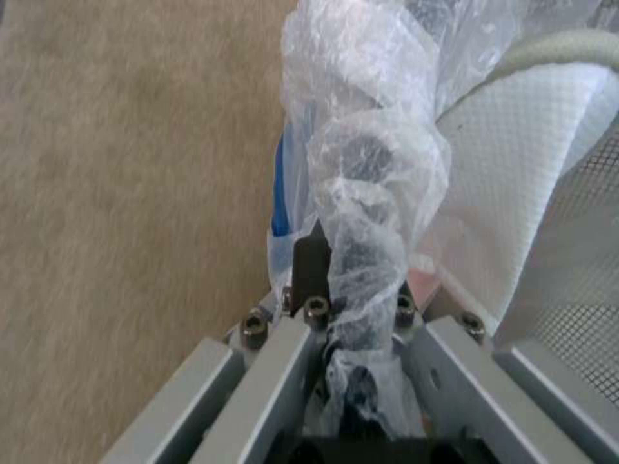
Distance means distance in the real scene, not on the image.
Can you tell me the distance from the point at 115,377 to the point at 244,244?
16.4 centimetres

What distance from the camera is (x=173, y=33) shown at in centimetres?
40.8

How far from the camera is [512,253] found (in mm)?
187

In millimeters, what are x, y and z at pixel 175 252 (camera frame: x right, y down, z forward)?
(-148, 15, 348)

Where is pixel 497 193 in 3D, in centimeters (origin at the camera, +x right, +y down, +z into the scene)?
(11.0, -1.8, 18.0)

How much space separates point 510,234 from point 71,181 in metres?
0.420

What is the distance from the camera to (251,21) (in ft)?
1.417

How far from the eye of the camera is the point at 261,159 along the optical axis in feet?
1.278

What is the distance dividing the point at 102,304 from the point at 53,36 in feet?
0.856

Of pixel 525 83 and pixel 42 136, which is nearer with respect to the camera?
pixel 525 83

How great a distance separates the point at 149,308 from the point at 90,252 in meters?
0.079

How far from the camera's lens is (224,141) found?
387mm

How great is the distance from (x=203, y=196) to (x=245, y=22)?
7.82 inches

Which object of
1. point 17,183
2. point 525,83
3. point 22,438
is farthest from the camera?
point 17,183

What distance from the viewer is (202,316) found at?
33.8 cm

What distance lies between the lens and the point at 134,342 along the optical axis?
322 millimetres

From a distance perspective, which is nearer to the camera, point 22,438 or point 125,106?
point 22,438

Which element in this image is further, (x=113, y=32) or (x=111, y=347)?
(x=113, y=32)

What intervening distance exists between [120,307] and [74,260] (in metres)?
0.064

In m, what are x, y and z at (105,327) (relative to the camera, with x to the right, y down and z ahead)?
(-0.209, 0.072, 0.321)

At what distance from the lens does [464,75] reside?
147mm

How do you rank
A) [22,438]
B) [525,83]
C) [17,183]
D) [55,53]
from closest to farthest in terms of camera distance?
1. [525,83]
2. [22,438]
3. [17,183]
4. [55,53]

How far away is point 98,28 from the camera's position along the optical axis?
0.391 meters
